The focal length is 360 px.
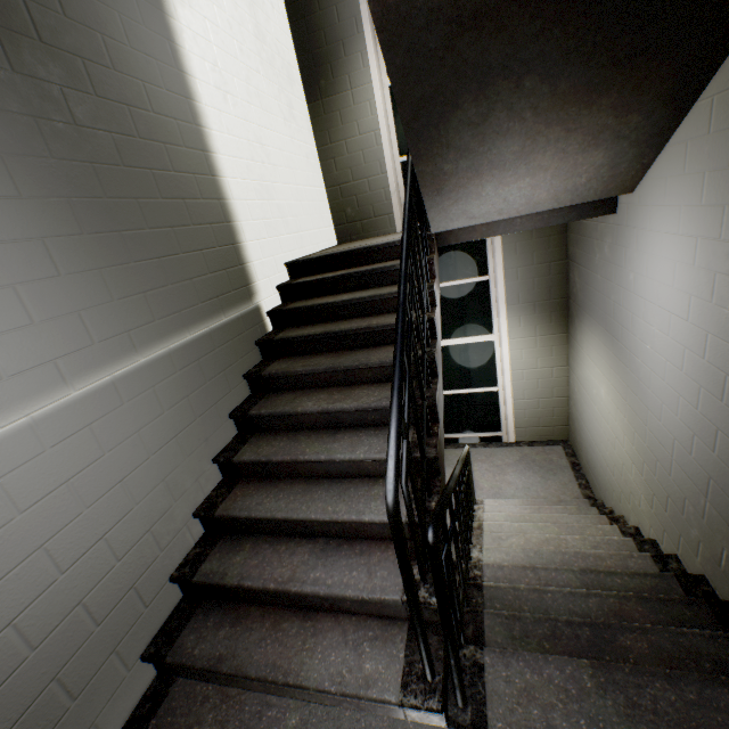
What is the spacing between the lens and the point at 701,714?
137cm

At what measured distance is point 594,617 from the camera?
6.75ft

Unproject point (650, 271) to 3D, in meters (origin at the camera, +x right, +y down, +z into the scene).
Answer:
(2.04, -0.66, 2.59)

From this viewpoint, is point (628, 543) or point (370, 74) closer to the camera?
point (628, 543)

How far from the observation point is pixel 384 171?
479 cm

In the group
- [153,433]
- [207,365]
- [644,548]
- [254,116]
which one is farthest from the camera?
[254,116]

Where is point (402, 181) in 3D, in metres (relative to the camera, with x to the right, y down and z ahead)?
(0.52, -2.48, 4.94)

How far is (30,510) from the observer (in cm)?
146

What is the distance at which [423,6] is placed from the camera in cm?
140

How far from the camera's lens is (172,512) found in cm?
212

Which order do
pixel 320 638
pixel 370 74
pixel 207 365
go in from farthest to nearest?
pixel 370 74, pixel 207 365, pixel 320 638

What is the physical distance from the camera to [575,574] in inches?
97.6

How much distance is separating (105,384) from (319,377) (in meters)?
1.33

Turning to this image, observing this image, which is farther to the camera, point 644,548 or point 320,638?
point 644,548

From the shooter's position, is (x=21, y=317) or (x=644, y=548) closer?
(x=21, y=317)

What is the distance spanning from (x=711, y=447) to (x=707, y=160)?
157 cm

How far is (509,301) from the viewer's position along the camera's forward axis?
5066 mm

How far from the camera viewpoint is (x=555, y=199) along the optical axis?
278cm

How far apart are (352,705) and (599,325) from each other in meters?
3.79

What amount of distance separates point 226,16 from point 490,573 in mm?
4990

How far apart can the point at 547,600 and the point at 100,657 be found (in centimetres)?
237

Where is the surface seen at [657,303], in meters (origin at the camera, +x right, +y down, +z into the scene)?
(2.04, -0.42, 2.54)

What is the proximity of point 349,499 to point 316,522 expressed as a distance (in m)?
0.22
